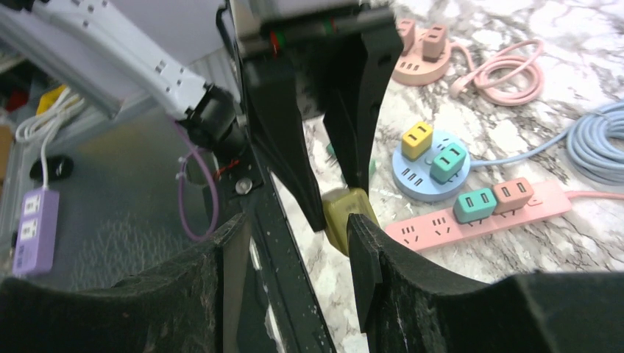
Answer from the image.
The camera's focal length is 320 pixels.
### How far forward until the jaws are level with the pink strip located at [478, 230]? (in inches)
Roughly 5 inches.

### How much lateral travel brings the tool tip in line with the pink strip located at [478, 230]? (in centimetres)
Right 22 centimetres.

